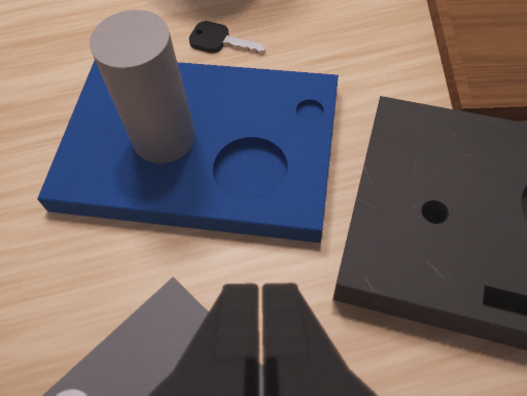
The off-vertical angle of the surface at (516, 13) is 90 degrees.
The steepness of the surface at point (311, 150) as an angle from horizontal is 0 degrees.
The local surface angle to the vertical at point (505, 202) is 90 degrees.
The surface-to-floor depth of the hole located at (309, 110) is 0.004 metres.
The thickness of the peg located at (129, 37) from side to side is 0.031 metres.
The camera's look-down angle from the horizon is 60 degrees.
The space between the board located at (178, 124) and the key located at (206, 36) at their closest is 0.020 metres.
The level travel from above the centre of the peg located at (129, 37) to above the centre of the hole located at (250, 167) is 0.047 metres.
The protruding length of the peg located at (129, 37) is 0.064 metres.
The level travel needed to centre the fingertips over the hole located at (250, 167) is 0.099 metres.
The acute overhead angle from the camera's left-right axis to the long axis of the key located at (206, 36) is 22 degrees.
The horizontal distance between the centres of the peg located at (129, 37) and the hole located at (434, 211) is 0.132 metres.
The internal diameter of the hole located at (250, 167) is 0.035 metres.
